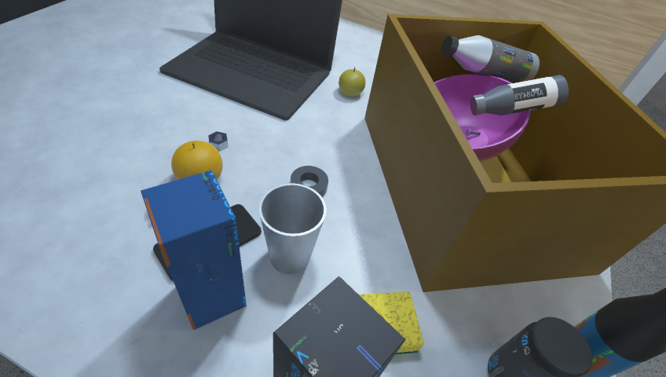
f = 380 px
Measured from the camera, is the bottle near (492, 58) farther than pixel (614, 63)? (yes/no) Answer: No
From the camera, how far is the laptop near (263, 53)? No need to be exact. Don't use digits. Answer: Ninety centimetres
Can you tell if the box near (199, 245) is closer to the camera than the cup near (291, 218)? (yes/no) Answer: Yes
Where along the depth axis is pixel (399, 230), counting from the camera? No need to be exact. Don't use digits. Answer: Sixty-one centimetres
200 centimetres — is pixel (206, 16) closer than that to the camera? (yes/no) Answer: Yes
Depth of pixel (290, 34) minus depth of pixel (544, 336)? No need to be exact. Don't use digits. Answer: Forty-eight centimetres
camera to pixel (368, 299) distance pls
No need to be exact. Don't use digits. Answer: Fifty centimetres
